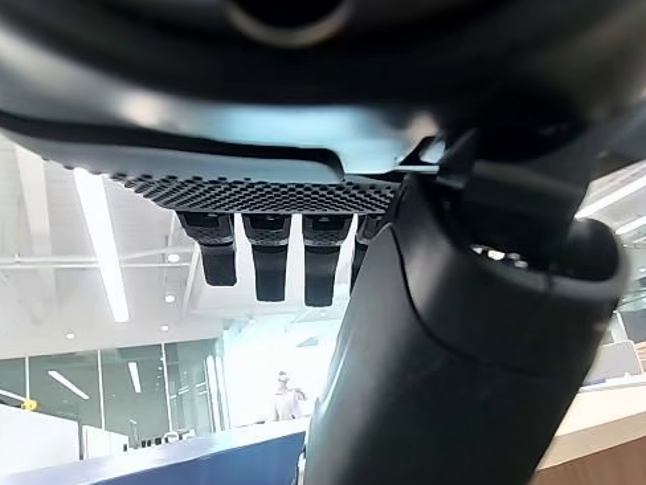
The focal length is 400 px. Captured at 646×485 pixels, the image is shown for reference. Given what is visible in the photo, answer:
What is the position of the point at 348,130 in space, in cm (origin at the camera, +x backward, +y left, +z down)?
(-5.8, -0.4, -1.5)

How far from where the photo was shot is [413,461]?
0.196 feet

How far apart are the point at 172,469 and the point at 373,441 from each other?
0.205 ft

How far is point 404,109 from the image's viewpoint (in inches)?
2.14

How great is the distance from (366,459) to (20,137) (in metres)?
0.072

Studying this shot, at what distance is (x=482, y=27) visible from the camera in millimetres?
47

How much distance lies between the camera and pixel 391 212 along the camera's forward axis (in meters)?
0.068

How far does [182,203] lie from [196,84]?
44 mm

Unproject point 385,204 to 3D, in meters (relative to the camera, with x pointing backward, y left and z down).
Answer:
(-0.089, -0.014, -0.008)

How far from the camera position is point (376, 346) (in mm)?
60

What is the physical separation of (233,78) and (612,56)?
45 millimetres

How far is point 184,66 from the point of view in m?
0.051

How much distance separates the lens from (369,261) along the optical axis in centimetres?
6.6

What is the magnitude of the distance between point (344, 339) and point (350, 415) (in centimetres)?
1.2

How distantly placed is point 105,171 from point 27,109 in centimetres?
1.5

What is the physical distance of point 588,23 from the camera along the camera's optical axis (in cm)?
4.8

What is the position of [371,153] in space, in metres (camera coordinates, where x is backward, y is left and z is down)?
(-0.063, -0.007, -0.013)

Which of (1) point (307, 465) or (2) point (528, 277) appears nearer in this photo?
(2) point (528, 277)

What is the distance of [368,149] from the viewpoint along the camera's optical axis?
0.061m
